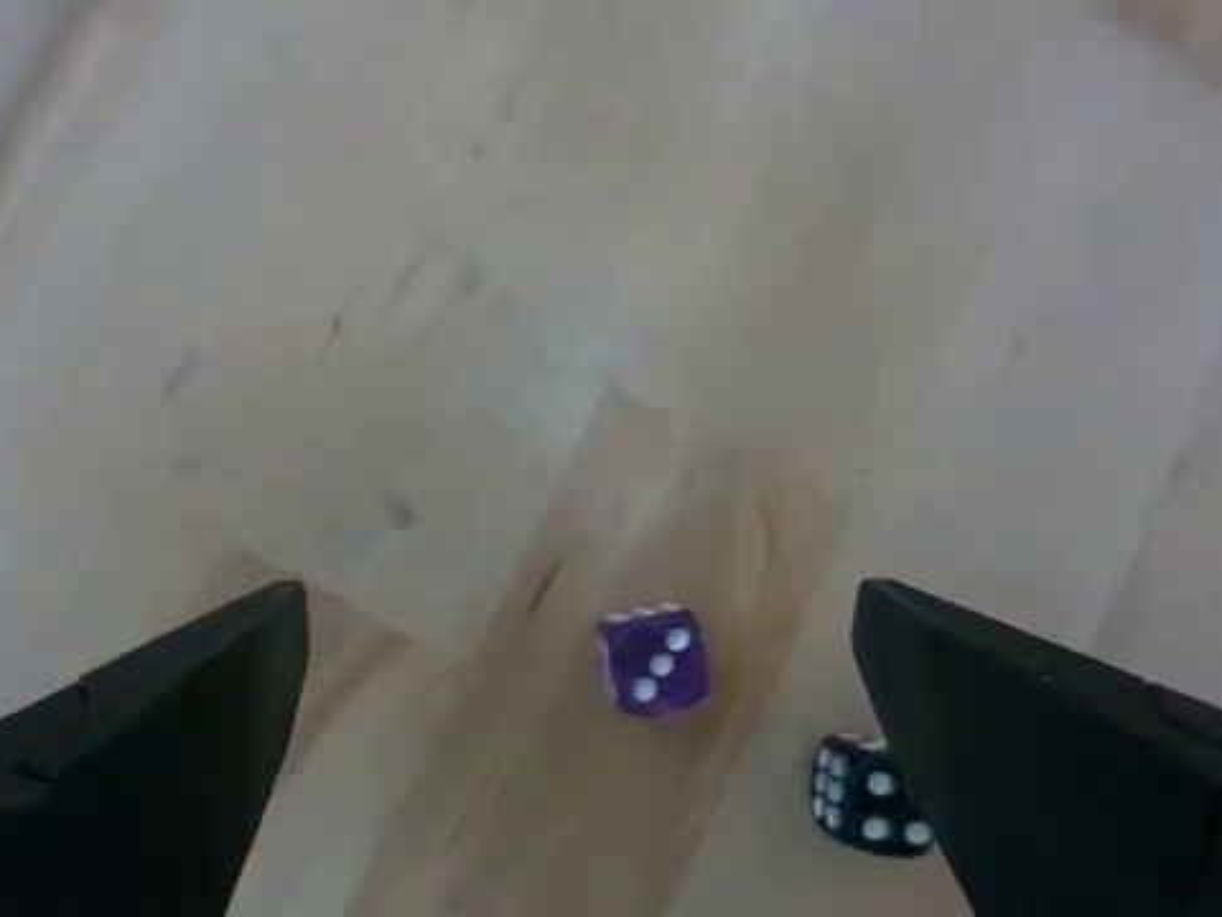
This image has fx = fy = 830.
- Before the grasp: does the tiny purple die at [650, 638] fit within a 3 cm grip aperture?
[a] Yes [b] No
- [a] Yes
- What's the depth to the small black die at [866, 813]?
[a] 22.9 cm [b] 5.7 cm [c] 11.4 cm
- [c] 11.4 cm
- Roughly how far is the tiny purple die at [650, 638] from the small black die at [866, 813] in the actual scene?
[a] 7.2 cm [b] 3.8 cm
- [b] 3.8 cm
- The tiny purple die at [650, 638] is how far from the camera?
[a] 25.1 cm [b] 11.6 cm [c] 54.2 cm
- [b] 11.6 cm
